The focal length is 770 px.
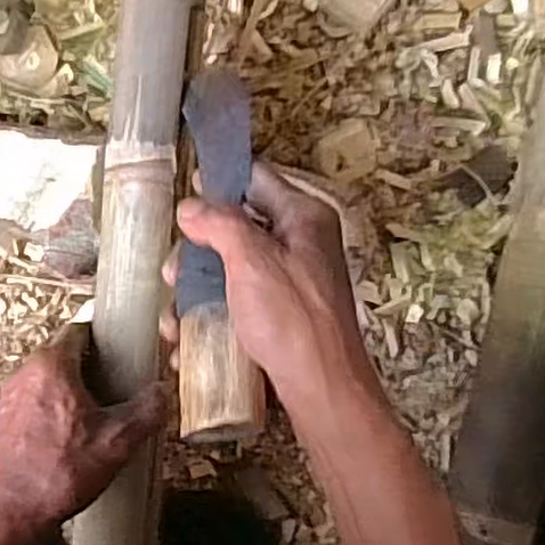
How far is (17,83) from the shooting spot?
53.6cm

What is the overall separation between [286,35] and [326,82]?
0.149ft

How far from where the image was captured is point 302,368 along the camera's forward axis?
35.5 centimetres

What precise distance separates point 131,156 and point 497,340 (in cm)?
29.3

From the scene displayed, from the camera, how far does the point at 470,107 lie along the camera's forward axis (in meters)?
0.64

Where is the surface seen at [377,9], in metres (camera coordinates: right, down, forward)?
(0.074, -0.194, 0.623)

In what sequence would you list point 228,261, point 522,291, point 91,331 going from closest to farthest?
point 228,261 < point 91,331 < point 522,291

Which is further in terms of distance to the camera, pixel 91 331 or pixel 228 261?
pixel 91 331

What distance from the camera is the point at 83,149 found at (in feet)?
1.66

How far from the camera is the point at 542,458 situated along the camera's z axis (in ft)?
1.92

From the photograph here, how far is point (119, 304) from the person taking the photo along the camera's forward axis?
47.5cm

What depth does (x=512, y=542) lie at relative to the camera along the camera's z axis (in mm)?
564

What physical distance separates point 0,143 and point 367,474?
1.017 feet

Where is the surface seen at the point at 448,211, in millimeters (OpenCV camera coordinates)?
(131, -44, 636)

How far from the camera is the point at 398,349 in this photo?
24.18 inches

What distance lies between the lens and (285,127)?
59.6 centimetres

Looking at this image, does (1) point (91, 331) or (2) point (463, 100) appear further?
(2) point (463, 100)

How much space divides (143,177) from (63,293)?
0.393ft

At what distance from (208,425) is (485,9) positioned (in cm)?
42.9

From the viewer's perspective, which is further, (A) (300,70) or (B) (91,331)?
(A) (300,70)

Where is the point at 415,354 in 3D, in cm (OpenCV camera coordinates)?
(10.6, 6.5, 61.7)

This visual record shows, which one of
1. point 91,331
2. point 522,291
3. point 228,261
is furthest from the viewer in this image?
point 522,291

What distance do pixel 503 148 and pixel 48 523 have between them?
442mm
